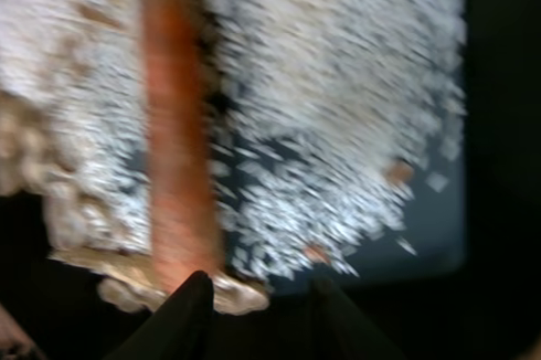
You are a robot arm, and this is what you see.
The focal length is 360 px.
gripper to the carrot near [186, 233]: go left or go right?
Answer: left
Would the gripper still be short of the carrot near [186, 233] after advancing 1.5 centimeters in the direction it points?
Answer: yes
